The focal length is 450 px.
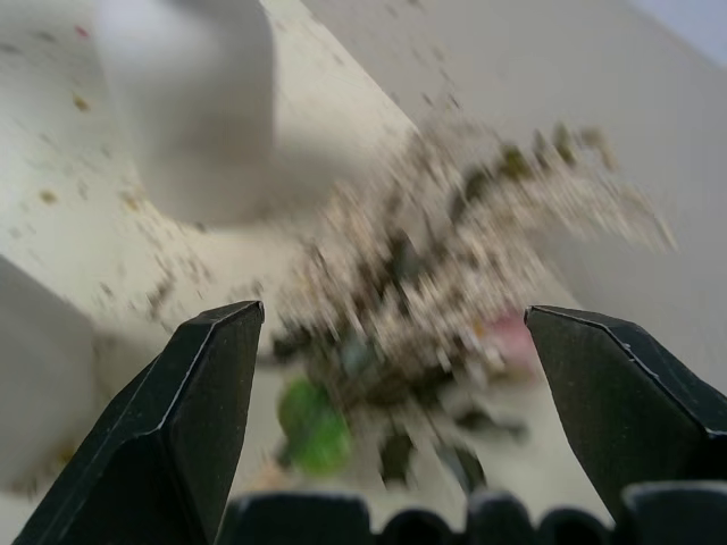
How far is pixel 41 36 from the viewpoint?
31.9 cm

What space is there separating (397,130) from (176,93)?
191 mm

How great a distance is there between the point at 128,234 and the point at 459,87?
284 millimetres

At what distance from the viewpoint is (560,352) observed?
9.1 cm

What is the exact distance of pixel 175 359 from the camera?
69 mm

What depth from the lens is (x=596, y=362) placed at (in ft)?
0.257

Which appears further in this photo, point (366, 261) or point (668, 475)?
point (366, 261)

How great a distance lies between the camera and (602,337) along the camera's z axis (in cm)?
7.6

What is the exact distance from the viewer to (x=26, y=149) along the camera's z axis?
26.4cm

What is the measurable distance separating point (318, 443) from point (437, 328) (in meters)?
0.066

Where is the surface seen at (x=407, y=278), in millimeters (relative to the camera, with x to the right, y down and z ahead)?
(20, 3, 183)

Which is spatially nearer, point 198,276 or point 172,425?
point 172,425

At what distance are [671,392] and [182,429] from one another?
68mm

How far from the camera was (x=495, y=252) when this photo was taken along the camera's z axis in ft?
0.612

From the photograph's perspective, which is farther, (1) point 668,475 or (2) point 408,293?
(2) point 408,293

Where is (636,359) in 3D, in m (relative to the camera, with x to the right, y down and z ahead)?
(0.043, 0.014, 0.069)

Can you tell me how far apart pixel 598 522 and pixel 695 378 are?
0.029 m

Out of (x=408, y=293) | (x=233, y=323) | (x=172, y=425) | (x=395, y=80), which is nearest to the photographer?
(x=172, y=425)

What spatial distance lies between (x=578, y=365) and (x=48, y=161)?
0.977 feet

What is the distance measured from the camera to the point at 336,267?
0.670ft

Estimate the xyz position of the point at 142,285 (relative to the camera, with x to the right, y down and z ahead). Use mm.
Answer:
(-112, 7, 234)

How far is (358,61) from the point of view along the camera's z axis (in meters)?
0.376

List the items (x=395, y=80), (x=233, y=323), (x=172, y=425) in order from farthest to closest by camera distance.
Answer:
(x=395, y=80)
(x=233, y=323)
(x=172, y=425)
